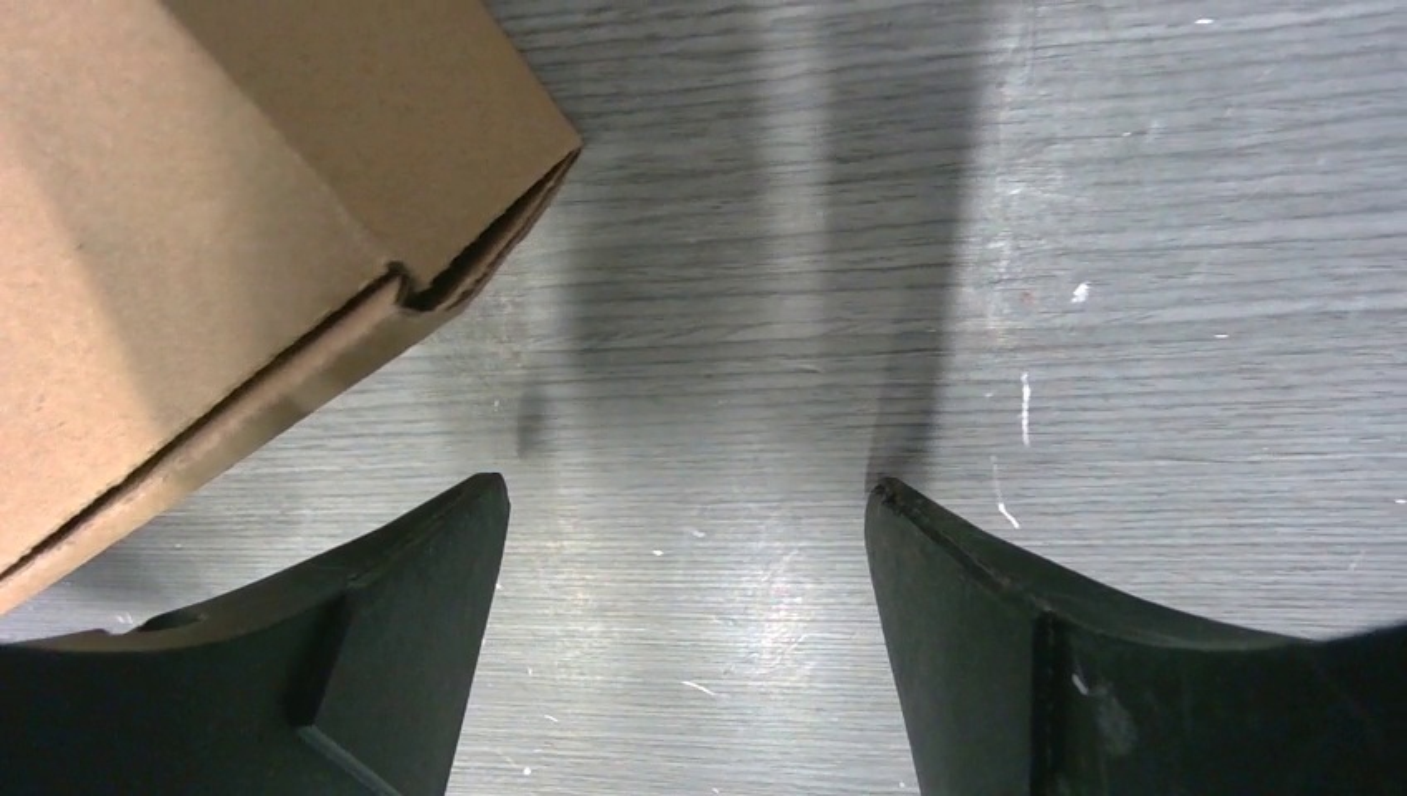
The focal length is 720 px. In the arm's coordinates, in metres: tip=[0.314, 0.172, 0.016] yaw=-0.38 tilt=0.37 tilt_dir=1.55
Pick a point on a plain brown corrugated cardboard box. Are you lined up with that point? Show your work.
Plain brown corrugated cardboard box: at (286, 161)
Where the gripper would land: (684, 474)
Gap right in the image: about -0.026 m
Gap up in the image: about 0.078 m
Image right, in the arm's axes = (cos(yaw), sin(yaw)) = (cos(-0.38), sin(-0.38)) = (0.929, -0.371)
Image up, in the arm's axes = (-sin(yaw), cos(yaw)) = (0.371, 0.929)
Move = gap right * image right + gap up * image up = -0.026 * (0.929, -0.371) + 0.078 * (0.371, 0.929) = (0.005, 0.082) m
Goal = tip + move = (0.314, 0.172) + (0.005, 0.082) = (0.319, 0.254) m
Distance to move = sqrt(0.005^2 + 0.082^2) = 0.082 m
Lined up (within 0.02 m)? 0.082 >= 0.02, so no
